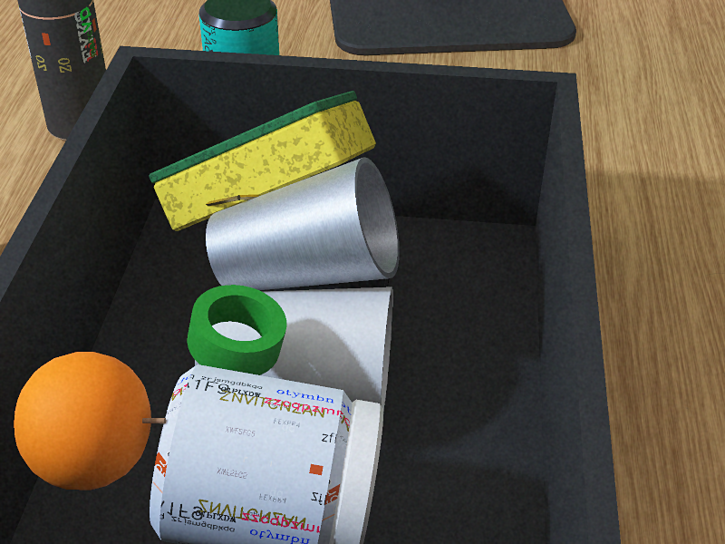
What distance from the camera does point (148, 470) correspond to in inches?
22.36

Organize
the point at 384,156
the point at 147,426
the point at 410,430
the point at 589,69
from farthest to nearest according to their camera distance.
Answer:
the point at 589,69
the point at 384,156
the point at 410,430
the point at 147,426

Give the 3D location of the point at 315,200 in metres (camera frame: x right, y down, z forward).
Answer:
(-0.025, -0.038, 0.544)

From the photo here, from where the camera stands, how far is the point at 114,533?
537 millimetres

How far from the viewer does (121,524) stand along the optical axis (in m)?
0.541

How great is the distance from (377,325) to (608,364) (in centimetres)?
17.1

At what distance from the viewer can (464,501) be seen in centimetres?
55.4

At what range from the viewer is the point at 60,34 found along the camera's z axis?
745 mm

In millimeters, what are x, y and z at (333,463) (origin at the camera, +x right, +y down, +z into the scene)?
(-13, 83, 445)

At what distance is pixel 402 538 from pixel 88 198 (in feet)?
0.881

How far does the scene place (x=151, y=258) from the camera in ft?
2.302

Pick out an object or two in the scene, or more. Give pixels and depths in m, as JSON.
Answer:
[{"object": "jar", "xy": [264, 461], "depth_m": 0.443}, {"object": "sponge", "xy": [264, 159], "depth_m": 0.577}]

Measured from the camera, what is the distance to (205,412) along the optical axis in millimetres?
450

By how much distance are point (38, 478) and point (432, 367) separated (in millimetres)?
235

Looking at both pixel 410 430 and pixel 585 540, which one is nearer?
pixel 585 540

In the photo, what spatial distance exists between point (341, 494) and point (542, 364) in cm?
21.0

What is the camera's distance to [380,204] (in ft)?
1.942
